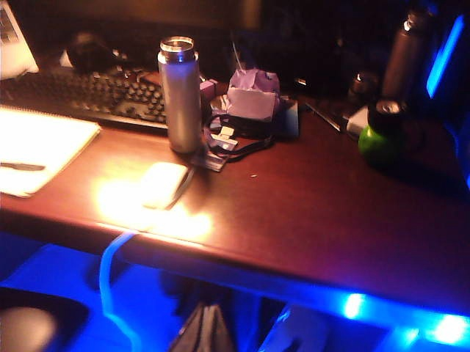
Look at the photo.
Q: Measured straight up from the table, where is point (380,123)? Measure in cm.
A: 8.7
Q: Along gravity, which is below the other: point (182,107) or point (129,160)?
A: point (129,160)
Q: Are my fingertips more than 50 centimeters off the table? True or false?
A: False
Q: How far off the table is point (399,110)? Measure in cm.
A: 10.9
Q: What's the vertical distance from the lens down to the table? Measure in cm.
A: 38.9
